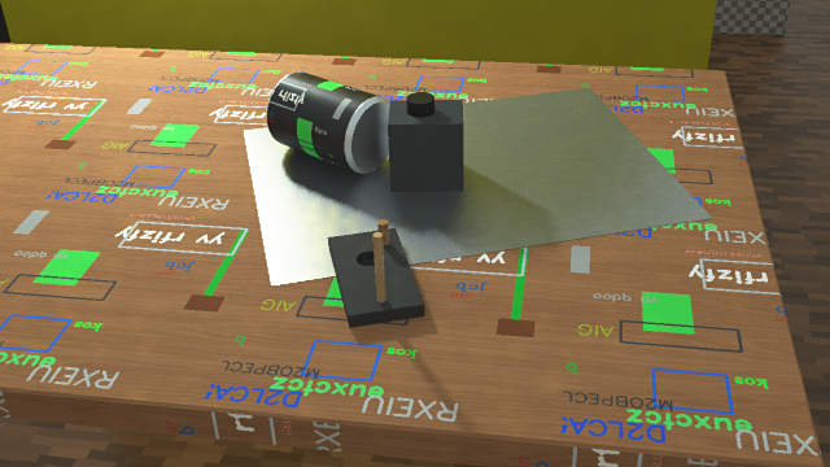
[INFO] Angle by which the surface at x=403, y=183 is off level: 90 deg
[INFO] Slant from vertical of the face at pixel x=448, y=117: 89 deg
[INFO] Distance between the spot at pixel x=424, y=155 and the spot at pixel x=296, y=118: 13.2 cm
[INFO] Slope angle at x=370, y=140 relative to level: 90 deg
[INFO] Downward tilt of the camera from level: 33 deg
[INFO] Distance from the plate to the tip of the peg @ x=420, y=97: 1.3 cm
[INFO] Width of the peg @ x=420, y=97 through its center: 2.5 cm
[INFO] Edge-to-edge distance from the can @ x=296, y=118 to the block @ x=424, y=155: 0.5 cm
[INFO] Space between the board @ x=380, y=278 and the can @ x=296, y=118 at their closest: 10.2 cm
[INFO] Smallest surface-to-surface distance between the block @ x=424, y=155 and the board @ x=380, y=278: 7.9 cm
